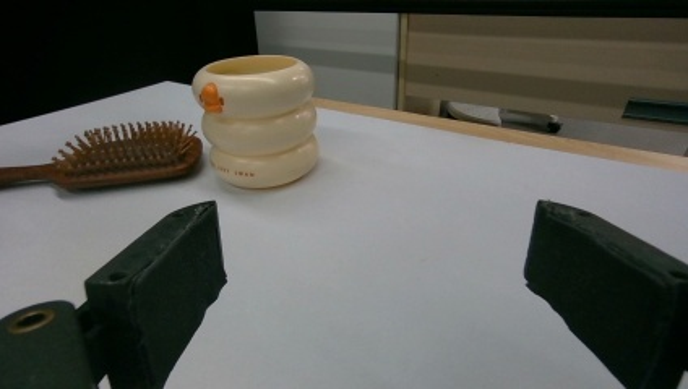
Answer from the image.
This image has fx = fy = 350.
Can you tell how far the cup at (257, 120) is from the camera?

Somewhere near 281 millimetres.

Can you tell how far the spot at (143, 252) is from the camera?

Somewhere near 69 millimetres.

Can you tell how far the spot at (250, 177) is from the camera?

Somewhere near 303 millimetres.

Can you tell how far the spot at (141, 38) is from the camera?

Somewhere near 1342 millimetres.

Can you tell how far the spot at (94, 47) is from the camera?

Somewhere near 1236 millimetres.

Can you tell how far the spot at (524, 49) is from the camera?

Somewhere near 1218 millimetres.

